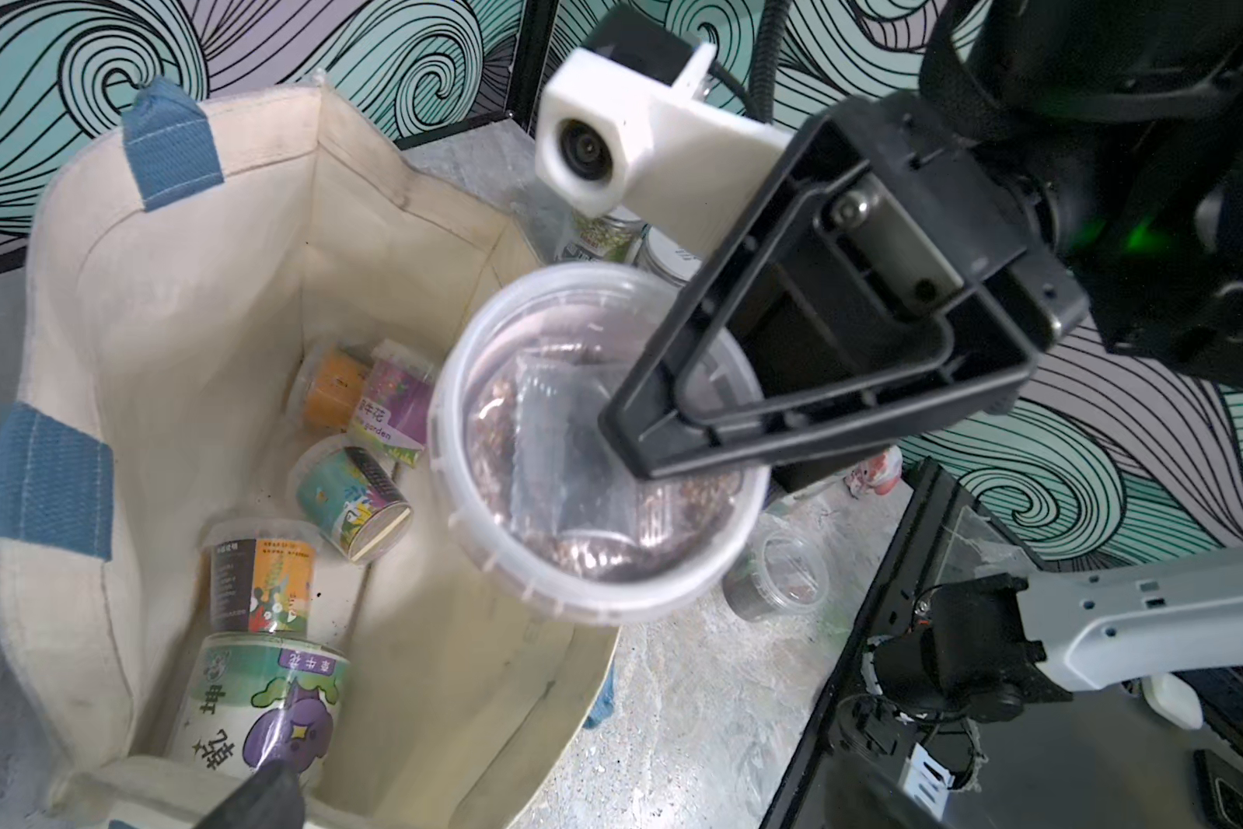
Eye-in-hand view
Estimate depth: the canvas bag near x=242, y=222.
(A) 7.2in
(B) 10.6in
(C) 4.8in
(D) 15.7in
B

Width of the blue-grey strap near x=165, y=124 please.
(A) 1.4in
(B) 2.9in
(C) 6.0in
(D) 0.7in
A

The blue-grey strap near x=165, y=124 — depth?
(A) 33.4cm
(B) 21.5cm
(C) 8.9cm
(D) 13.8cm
B

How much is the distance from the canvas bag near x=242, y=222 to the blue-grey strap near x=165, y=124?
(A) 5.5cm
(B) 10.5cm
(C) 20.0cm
A

